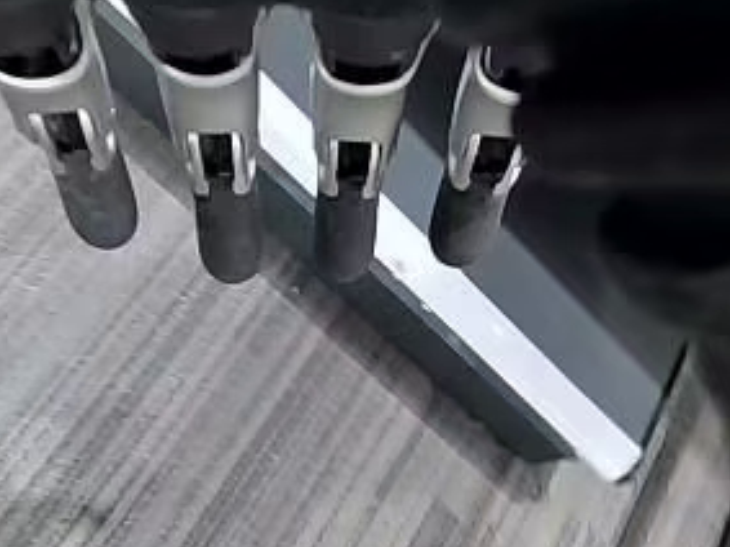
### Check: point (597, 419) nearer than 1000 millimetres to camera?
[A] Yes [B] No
A

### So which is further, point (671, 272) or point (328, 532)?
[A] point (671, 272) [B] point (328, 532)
B

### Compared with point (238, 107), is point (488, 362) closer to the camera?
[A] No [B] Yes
A

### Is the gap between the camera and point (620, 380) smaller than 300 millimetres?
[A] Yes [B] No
B

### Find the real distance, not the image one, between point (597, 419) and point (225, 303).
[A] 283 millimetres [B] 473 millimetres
A

